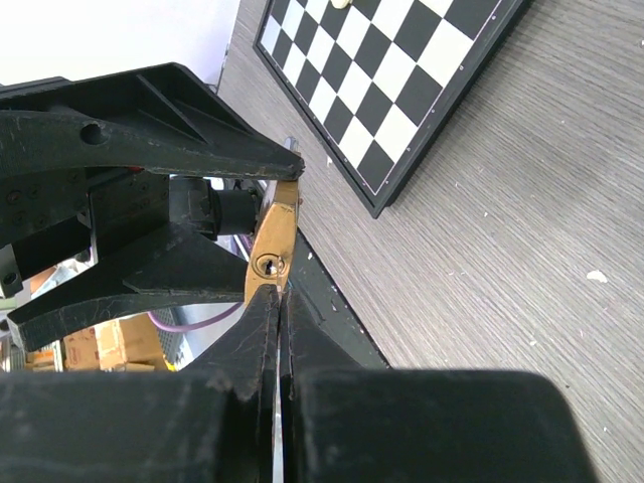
Of the spot at pixel (431, 350) and the spot at pixel (264, 115), the more remote from the camera is the spot at pixel (264, 115).
Going straight from the spot at pixel (264, 115) to the spot at pixel (44, 85) covers 44.8 centimeters.
The z-distance from the camera to the spot at pixel (44, 85) is 15.0 centimeters.
Seen from the camera, the spot at pixel (211, 353) lies at a depth of 8.5 centimeters.
The image puts the spot at pixel (536, 101) at a depth of 29.4 centimeters.
As for the spot at pixel (573, 142) and the spot at pixel (192, 206), the farther away is the spot at pixel (192, 206).
